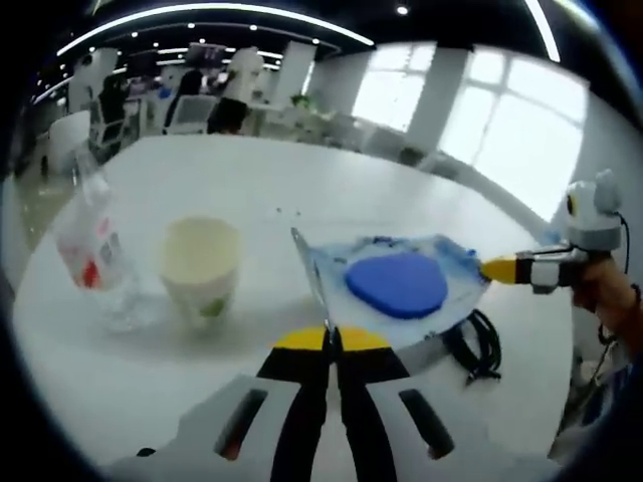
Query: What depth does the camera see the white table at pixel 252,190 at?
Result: 37.8 centimetres.
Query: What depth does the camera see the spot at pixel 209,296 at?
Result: 12.0 centimetres.
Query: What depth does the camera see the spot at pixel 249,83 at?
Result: 179.0 centimetres.
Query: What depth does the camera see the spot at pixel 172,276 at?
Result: 10.3 centimetres.
